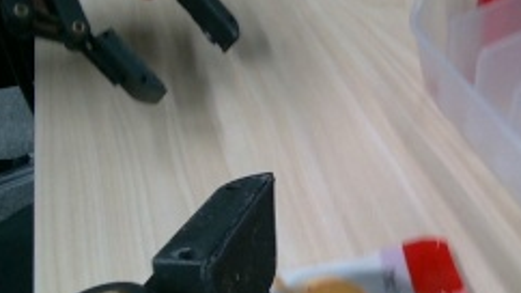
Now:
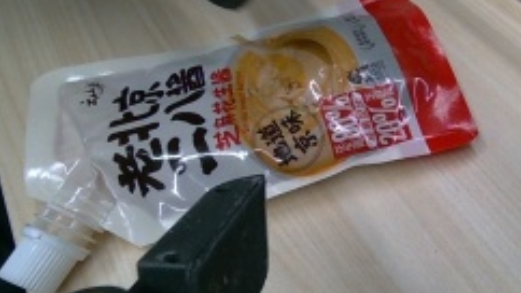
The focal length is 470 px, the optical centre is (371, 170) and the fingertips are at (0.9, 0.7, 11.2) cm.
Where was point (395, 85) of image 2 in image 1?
out of view
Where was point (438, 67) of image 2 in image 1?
out of view
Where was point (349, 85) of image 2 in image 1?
out of view
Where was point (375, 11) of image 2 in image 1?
[417, 280]
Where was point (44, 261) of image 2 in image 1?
out of view
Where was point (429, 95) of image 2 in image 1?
out of view
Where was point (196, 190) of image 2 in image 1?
out of view
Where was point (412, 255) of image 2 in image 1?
out of view
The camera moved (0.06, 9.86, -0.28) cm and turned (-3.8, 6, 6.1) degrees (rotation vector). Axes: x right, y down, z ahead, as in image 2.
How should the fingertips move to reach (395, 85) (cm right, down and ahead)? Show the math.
In image 1: out of view, so can't triangulate
Depth: about 17.4 cm
Right of the camera = (x - centre x) * depth / focal length = (395 - 371) * 17.4 / 470 = 0.9 cm
Down from the camera = (y - centre y) * depth / focal length = (85 - 170) * 17.4 / 470 = -3.1 cm
Offset = (right, down, depth) - fingertips = (0.9, -3.1, 17.4) - (0.9, 0.7, 11.2) = (0.0, -3.8, 6.2) cm
Between the fingers? no
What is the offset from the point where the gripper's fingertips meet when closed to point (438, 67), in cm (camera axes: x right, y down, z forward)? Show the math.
In image 1: out of view, so can't triangulate
Depth: about 18.0 cm
Right of the camera = (x - centre x) * depth / focal length = (438 - 371) * 18.0 / 470 = 2.6 cm
Down from the camera = (y - centre y) * depth / focal length = (67 - 170) * 18.0 / 470 = -3.9 cm
Offset = (right, down, depth) - fingertips = (2.6, -3.9, 18.0) - (0.9, 0.7, 11.2) = (1.7, -4.6, 6.8) cm
Between the fingers? no
